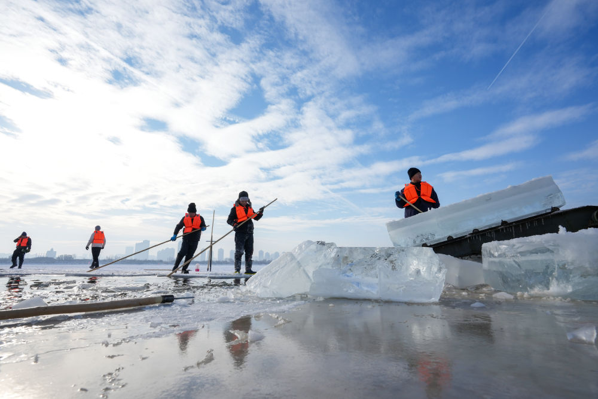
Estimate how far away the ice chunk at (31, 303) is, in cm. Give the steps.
Edges: (10, 307), (47, 303)
True size ≈ 30.8 cm
Size in the image = √((47 − 10)² + (307 − 303)²) = 37 px
Focal length ≈ 290 px
Depth = focal length × true size ÷ size in the image = 290 × 30.8 ÷ 37 = 241.4 cm
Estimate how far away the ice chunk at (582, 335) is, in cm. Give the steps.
Edges: (567, 335), (597, 335)
True size ≈ 15.7 cm
Size in the image = 597 − 567 = 30 px
Depth = focal length × true size ÷ size in the image = 290 × 15.7 ÷ 30 = 151.8 cm
